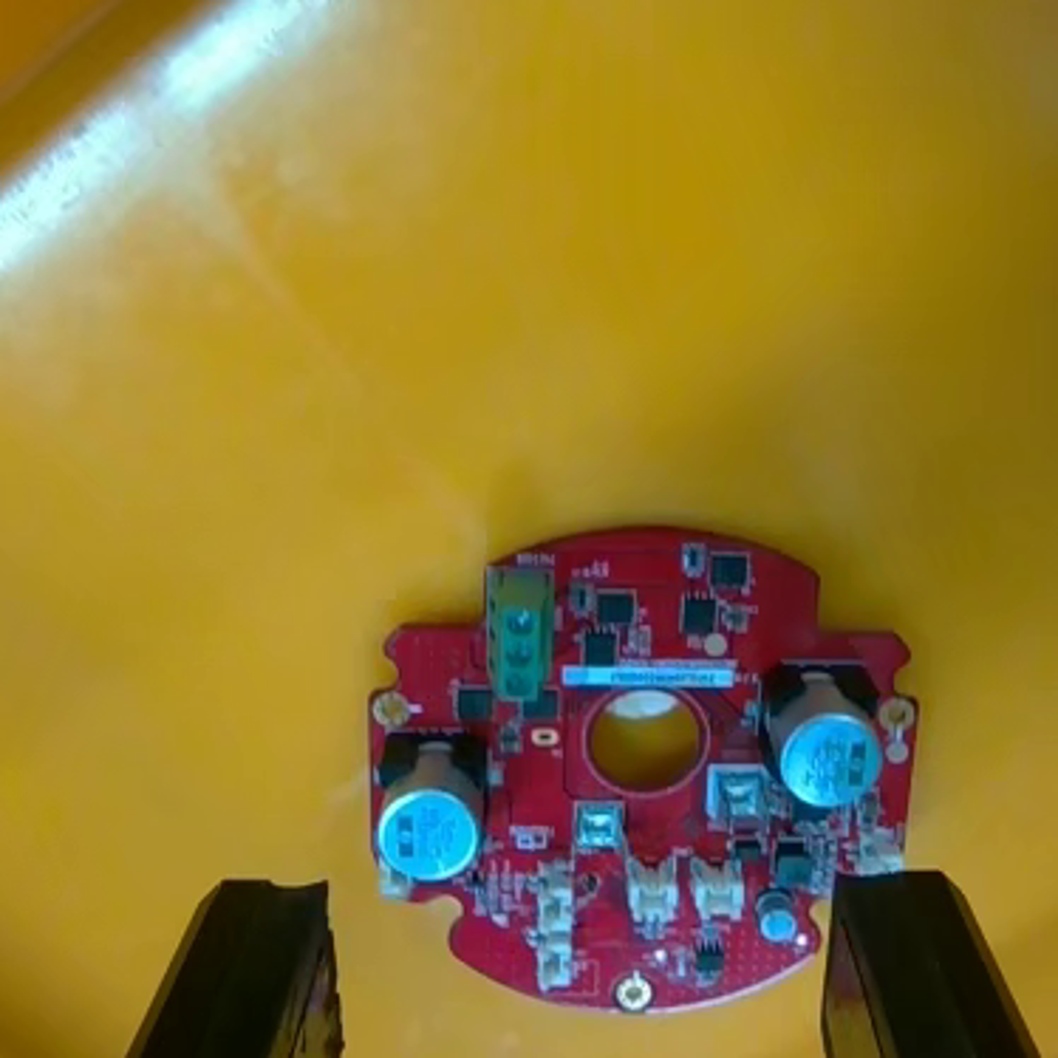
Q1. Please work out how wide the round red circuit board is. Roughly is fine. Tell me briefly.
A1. Roughly 9 cm.

